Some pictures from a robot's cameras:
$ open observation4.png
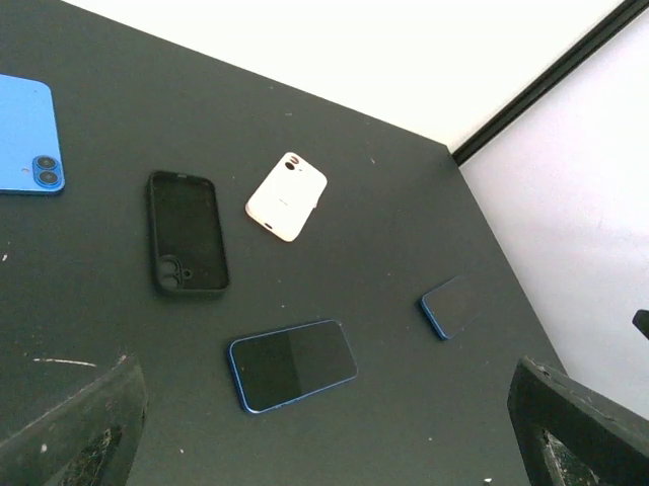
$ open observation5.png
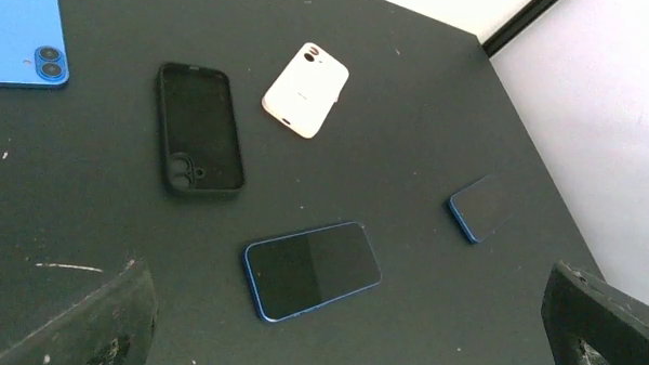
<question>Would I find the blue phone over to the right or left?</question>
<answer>Left</answer>
